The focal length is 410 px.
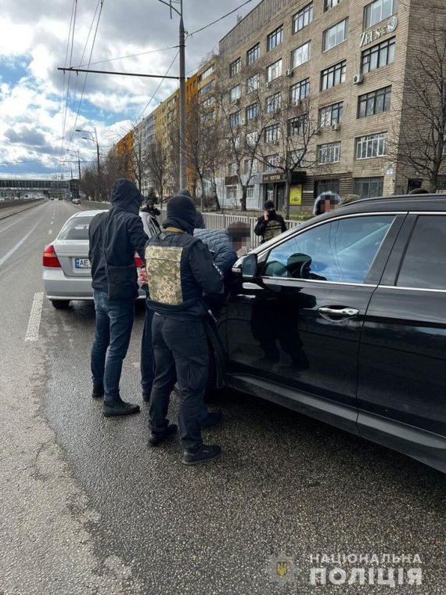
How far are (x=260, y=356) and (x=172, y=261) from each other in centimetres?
97

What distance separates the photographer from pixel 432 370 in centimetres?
211

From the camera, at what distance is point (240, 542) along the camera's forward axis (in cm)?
217

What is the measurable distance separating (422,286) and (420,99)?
12.3 m

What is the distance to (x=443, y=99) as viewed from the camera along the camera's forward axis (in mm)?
11406

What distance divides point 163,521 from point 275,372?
119 centimetres

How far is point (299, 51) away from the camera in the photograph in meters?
35.6

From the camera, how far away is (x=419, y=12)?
2394cm

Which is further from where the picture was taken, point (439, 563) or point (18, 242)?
point (18, 242)

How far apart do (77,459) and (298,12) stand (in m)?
42.0

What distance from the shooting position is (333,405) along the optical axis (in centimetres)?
258

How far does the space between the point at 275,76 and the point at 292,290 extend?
4241 centimetres

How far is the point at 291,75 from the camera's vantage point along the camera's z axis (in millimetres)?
36438

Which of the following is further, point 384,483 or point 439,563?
point 384,483

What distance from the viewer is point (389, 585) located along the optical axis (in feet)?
6.34

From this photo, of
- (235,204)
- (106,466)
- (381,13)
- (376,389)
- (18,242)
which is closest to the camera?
(376,389)

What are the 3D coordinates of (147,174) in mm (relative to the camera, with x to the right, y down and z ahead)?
(-7567, -12350, 41156)

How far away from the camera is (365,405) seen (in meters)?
2.42

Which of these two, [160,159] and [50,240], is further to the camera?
[160,159]

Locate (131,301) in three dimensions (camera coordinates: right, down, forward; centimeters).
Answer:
(-79, 4, 357)

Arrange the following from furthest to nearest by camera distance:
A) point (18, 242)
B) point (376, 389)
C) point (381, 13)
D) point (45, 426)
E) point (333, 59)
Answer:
point (333, 59), point (381, 13), point (18, 242), point (45, 426), point (376, 389)

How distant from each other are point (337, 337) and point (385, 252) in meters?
0.59

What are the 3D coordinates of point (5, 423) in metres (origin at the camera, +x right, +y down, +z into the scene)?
(-1.79, 1.04, 3.39)
